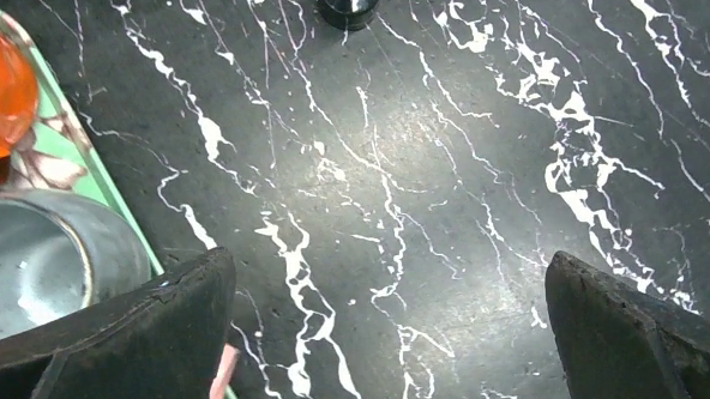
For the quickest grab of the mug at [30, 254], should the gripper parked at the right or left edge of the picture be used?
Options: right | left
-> left
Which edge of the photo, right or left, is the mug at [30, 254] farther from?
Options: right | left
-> right
